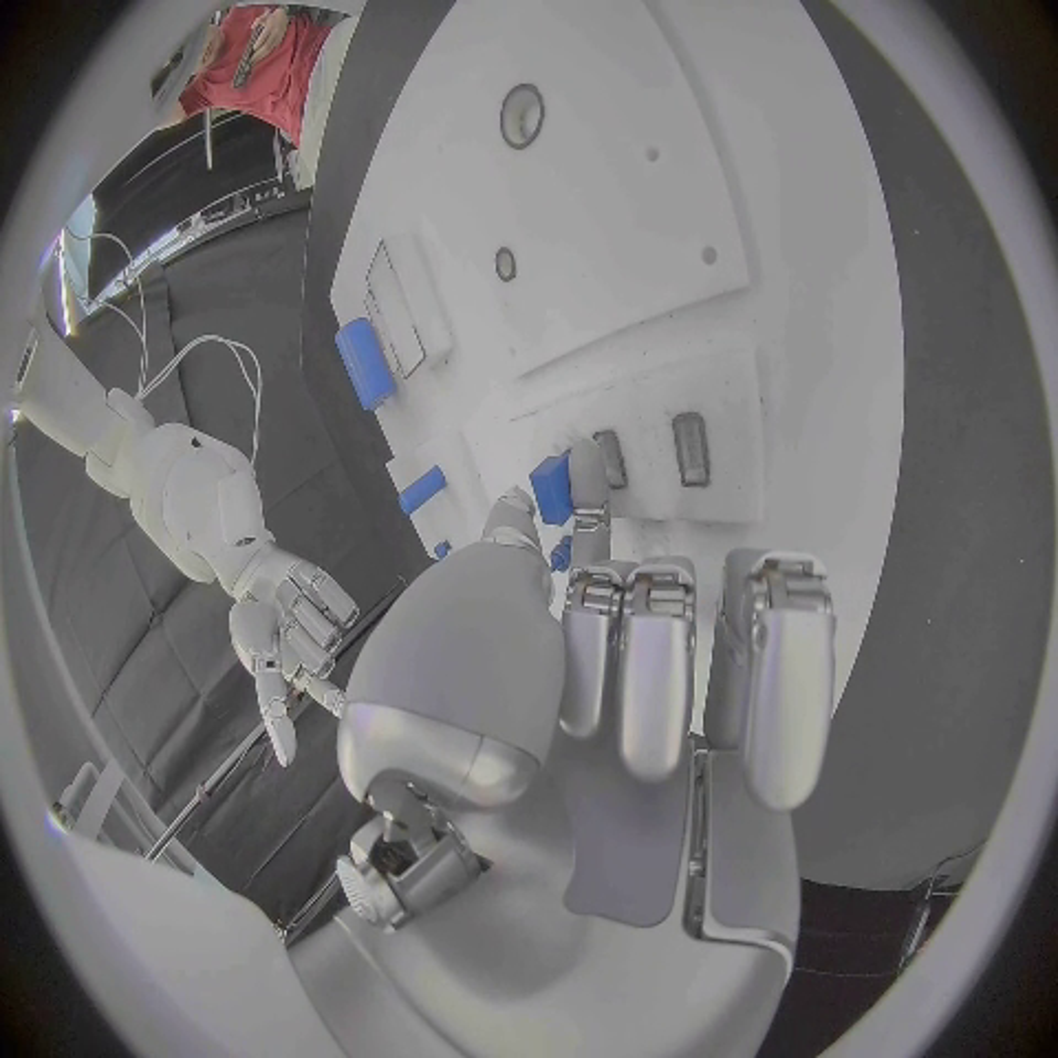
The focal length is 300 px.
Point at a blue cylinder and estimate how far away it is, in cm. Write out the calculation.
Location: (358, 342)
Endpoints: (350, 324), (381, 402)
Size in the image = sqrt((381 - 350)**2 + (402 - 324)**2) = 84 px
Physical size ~ 5.9 cm
Depth = focal length * physical size / size in the image = 300 * 5.9 / 84 = 21.1 cm
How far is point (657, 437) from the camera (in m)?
0.107
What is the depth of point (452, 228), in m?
0.121
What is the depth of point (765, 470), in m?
0.090
